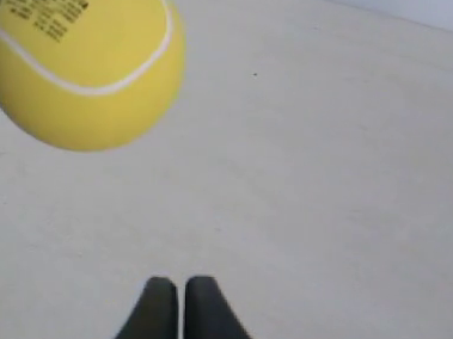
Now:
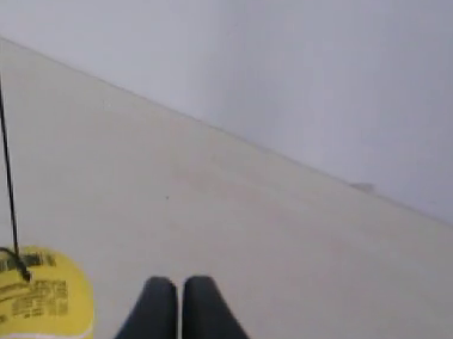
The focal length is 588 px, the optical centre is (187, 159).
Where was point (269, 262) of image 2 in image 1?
[394, 143]
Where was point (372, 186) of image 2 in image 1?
out of view
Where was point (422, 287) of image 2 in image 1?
out of view
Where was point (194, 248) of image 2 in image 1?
[291, 132]
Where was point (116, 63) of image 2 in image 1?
out of view
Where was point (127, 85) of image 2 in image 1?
out of view
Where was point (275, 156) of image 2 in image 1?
[398, 23]
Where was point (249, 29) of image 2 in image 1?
out of view
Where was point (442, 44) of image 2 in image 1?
out of view
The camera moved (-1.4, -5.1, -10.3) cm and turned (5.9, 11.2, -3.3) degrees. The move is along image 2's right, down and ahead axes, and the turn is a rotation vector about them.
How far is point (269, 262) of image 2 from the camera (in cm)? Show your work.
Same point in image 1: (394, 143)
Lens distortion: small
Without the rotation = (394, 143) rotated by (-5.9, -11.2, 3.3) degrees = (271, 211)
Shift in y = 211 - 262 = -51 px
Pixels from centre = 211 - 159 = 52 px
Depth = (focal length · move down - pixels from centre · move ahead) / shift = (588 · (-5.1) - 52 · (-10.3)) / (-51) = (-2998.8 - (-535.6)) / (-51) = -2463.2 / (-51) = 48.3 cm
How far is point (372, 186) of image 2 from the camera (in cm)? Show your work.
Same point in image 1: out of view, so can't triangulate
Depth ≈ 57.5 cm
